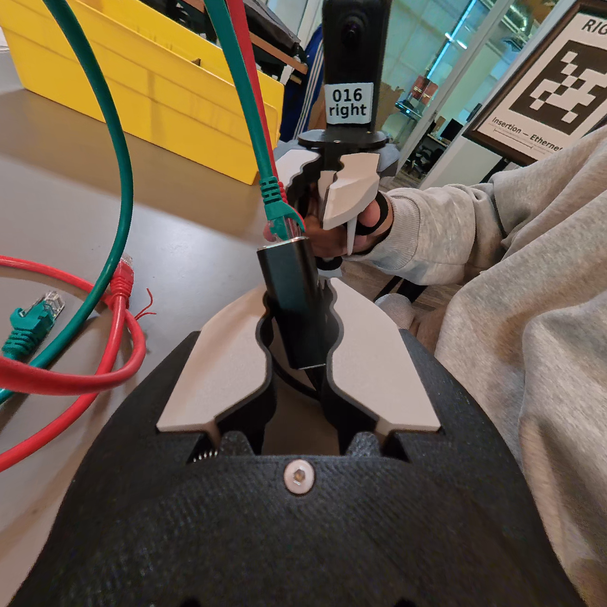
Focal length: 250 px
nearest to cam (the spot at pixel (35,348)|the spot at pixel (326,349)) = The spot at pixel (326,349).
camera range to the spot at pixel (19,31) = 10 inches.
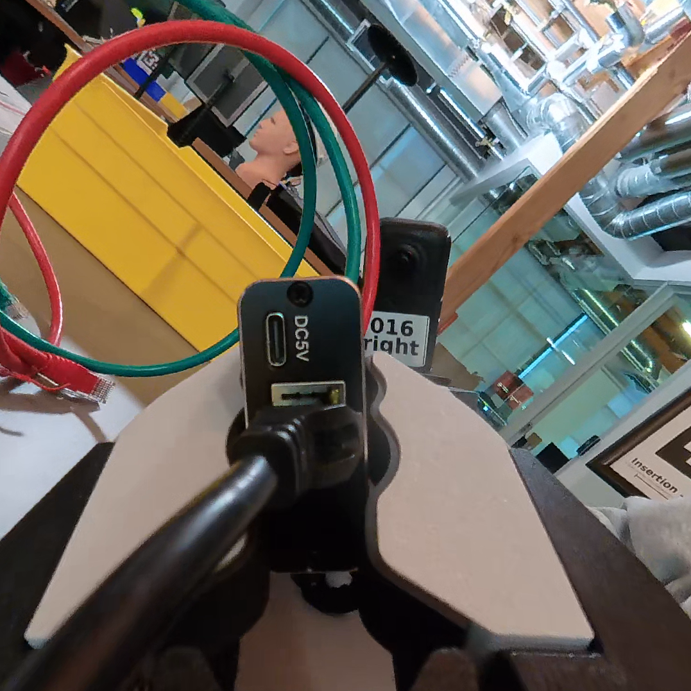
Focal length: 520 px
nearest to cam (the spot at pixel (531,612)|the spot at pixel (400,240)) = The spot at pixel (531,612).
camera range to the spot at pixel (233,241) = 15 inches.
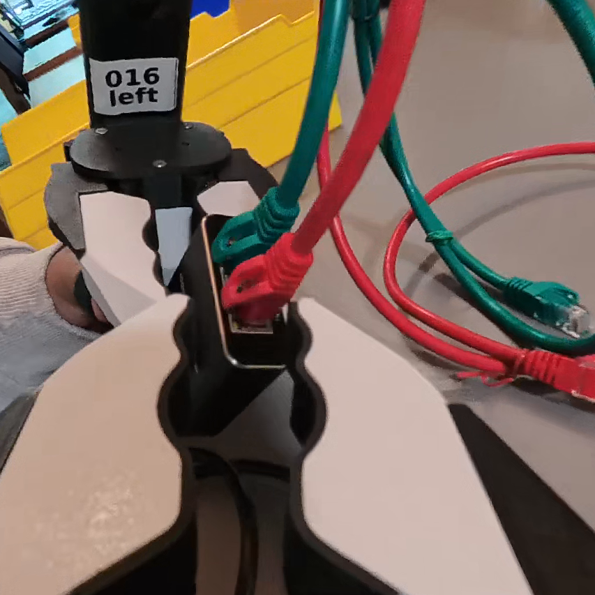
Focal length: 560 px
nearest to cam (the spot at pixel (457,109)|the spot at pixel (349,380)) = The spot at pixel (349,380).
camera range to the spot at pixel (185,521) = 3 inches.
